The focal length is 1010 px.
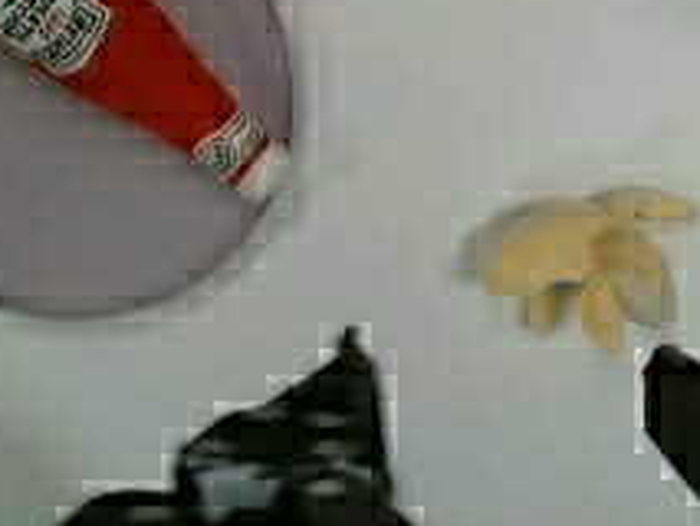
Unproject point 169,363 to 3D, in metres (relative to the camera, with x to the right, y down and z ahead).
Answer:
(-0.099, 0.055, 0.559)

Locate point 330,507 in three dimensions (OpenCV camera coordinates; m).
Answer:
(-0.002, 0.025, 0.106)

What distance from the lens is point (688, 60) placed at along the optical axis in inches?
22.26

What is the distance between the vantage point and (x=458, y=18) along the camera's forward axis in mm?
560

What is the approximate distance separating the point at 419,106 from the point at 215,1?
12.5 centimetres

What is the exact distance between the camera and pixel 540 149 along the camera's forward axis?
1.849 feet

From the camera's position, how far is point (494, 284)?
0.558 meters

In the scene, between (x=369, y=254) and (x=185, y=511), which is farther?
(x=369, y=254)

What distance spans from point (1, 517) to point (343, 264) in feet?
0.759

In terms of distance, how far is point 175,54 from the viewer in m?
0.512

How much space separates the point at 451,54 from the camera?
560 mm

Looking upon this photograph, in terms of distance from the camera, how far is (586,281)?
55.6cm

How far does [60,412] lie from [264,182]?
6.66 inches

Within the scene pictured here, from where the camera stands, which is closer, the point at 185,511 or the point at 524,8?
the point at 185,511

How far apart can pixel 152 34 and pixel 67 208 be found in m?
0.112

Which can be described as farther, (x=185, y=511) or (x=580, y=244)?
(x=580, y=244)

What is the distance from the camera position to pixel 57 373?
556mm

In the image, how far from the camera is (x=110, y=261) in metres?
0.553

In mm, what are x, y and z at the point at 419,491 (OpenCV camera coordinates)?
(38, 125, 567)

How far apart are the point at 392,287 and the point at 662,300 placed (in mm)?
149

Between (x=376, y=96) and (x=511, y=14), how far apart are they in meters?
0.088
